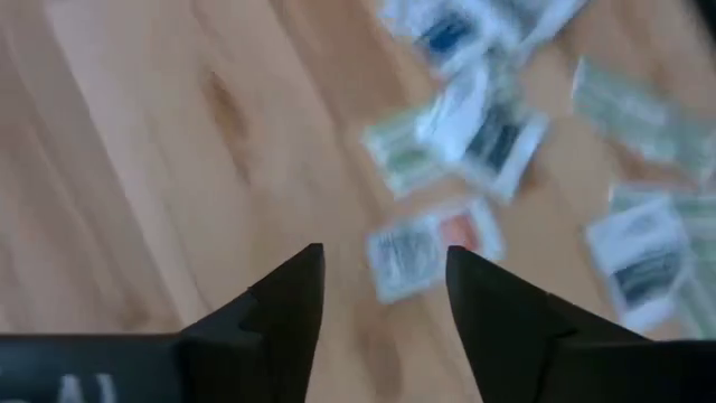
The depth of the white antiseptic packet seen at 638,240 is 0.174 m.
Relative to my fingers, the white antiseptic packet seen at 638,240 is on my right.
